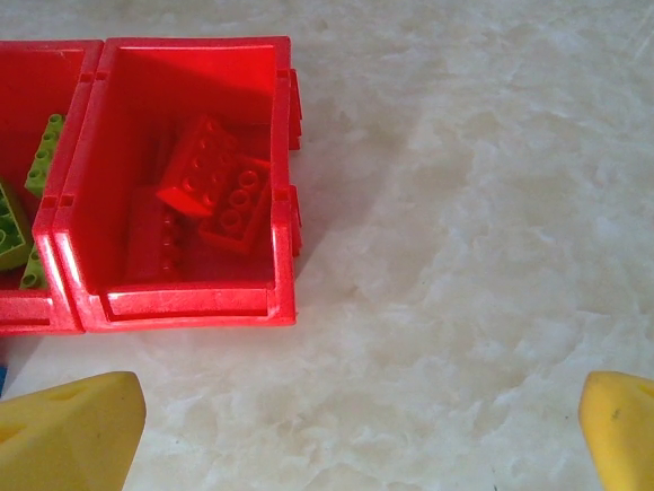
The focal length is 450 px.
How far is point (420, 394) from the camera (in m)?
0.270
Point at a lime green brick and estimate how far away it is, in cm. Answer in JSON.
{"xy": [34, 279], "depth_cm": 27.2}
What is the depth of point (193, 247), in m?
0.301
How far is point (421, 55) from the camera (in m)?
0.399
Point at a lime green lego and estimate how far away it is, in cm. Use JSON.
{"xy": [38, 172], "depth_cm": 30.2}
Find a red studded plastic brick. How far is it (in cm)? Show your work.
Position in the image: (201, 163)
Opposite edges: (179, 211), (219, 124)
Apparent size = √((219 - 179)² + (211 - 124)²) = 96 px
Physical size ≈ 6.5 cm
Depth = focal length · physical size / apparent size = 450 · 6.5 / 96 = 30.5 cm
